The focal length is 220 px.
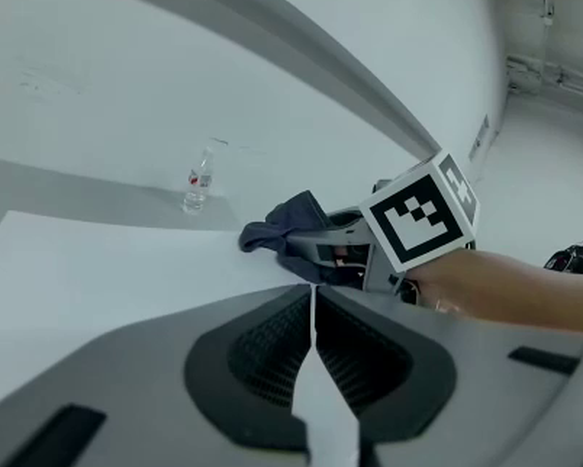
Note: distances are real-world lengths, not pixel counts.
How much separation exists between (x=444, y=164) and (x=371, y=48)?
88.4 centimetres

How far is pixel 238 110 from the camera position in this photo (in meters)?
0.71

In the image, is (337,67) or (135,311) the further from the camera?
(337,67)

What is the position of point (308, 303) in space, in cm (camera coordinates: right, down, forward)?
(0.8, 3.5, 11.0)

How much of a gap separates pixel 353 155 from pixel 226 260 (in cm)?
112.0

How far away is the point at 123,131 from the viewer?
56.0 cm

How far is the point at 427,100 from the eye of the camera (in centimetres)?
103.5

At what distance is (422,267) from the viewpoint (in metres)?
0.16

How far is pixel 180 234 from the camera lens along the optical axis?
0.23m

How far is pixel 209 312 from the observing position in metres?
0.08

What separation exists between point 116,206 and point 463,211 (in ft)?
2.54

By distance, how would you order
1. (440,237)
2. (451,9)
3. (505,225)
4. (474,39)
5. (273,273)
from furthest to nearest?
(505,225) → (474,39) → (451,9) → (273,273) → (440,237)

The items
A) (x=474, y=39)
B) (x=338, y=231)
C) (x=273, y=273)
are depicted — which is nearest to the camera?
(x=338, y=231)

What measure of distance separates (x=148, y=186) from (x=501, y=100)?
12.924ft

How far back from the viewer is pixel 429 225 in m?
0.13

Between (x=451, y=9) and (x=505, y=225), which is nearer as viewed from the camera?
(x=451, y=9)

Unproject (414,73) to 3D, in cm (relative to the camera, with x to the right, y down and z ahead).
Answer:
(64.5, -82.2, 84.2)

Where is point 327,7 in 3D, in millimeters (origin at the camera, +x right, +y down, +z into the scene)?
(101, -717, 465)

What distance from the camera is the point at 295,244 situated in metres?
0.24

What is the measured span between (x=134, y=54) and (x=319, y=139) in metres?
0.82

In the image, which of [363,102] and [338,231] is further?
[363,102]

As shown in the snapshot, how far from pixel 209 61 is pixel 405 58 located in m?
0.90

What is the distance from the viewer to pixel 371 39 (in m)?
0.62
